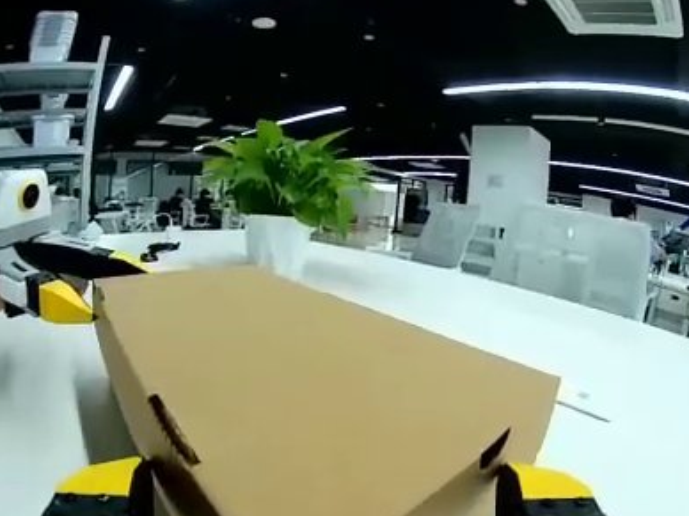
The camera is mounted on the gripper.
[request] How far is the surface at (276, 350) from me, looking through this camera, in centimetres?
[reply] 15.2
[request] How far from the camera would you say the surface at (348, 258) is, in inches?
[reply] 46.7
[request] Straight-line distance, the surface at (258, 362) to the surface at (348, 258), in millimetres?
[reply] 1051
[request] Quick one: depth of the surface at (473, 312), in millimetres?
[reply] 641
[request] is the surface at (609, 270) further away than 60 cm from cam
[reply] Yes
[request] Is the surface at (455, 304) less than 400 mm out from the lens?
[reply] No
